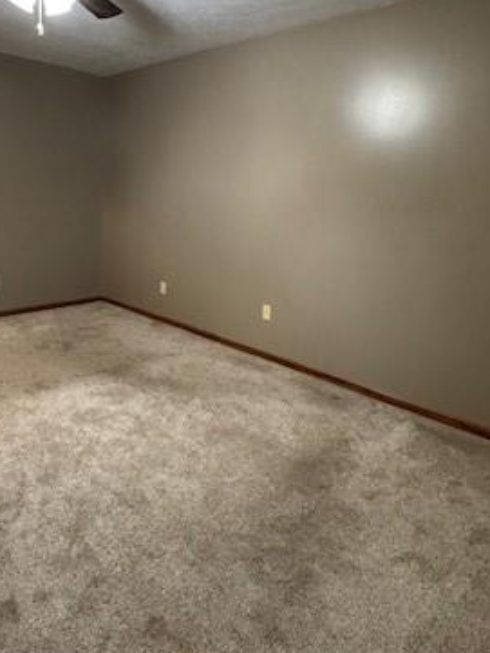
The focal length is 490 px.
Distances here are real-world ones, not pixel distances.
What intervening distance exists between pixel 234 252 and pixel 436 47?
6.23 feet

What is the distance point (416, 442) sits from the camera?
2818 mm

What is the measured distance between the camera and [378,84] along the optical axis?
9.64ft

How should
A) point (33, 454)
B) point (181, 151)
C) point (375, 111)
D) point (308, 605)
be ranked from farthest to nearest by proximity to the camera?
point (181, 151) > point (375, 111) > point (33, 454) > point (308, 605)

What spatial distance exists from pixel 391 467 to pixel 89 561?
1.47 m

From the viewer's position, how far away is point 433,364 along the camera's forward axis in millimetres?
3072

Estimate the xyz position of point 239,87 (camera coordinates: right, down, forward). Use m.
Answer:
(-0.05, -1.83, 3.56)

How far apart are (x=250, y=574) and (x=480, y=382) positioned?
1788 millimetres

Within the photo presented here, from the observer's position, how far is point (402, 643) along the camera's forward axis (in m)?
1.62

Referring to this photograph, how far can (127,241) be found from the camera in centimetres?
474

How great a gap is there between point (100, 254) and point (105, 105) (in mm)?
1532

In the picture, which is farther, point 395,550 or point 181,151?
point 181,151

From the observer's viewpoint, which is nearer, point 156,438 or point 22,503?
point 22,503

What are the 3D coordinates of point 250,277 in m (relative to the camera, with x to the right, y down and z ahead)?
(0.02, -0.40, 3.84)

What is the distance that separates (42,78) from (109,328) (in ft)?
7.84

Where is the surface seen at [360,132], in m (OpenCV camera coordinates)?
(0.70, -1.23, 3.06)

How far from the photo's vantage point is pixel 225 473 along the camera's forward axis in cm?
233

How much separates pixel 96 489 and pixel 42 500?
0.73 ft

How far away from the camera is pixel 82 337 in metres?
3.98

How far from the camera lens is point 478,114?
266cm

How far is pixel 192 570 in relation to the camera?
5.75ft

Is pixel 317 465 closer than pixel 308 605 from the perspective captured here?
No

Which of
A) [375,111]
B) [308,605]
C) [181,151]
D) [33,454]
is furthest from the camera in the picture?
[181,151]
